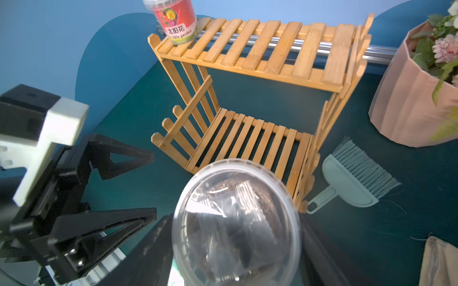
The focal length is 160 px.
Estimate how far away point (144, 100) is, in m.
0.650
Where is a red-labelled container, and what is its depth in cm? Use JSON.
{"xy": [177, 22], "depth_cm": 23.4}
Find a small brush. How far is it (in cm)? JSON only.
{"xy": [357, 178], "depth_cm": 37.0}
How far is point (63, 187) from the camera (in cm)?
16.9
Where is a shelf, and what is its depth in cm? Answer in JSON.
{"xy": [260, 50], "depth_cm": 21.9}
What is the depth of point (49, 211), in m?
0.155
